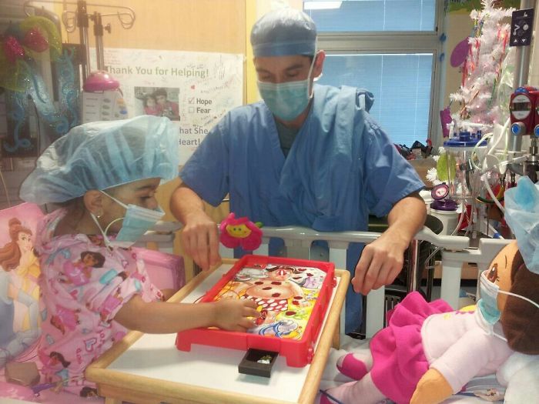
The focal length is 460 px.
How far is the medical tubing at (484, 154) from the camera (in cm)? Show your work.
Edge pixels: (491, 132), (475, 169)
Real span ≈ 19.5 cm
Span in pixels = √((491 - 475)² + (169 - 132)²) = 40 px
Distance from the camera = focal length × real span / span in pixels = 460 × 19.5 / 40 = 224.2 cm
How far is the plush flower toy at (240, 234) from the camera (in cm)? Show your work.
Edge pixels: (219, 232), (262, 232)
Real span ≈ 13.2 cm
Span in pixels = 262 - 219 = 43 px
Distance from the camera = focal length × real span / span in pixels = 460 × 13.2 / 43 = 141.2 cm
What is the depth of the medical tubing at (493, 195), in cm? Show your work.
Edge pixels: (483, 174), (502, 212)
Real span ≈ 17.3 cm
Span in pixels = √((502 - 483)² + (212 - 174)²) = 42 px
Distance from the camera = focal length × real span / span in pixels = 460 × 17.3 / 42 = 189.5 cm
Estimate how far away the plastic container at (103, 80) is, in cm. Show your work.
Edge pixels: (83, 85), (119, 84)
Real span ≈ 13.4 cm
Span in pixels = √((119 - 83)² + (85 - 84)²) = 36 px
Distance from the camera = focal length × real span / span in pixels = 460 × 13.4 / 36 = 171.2 cm
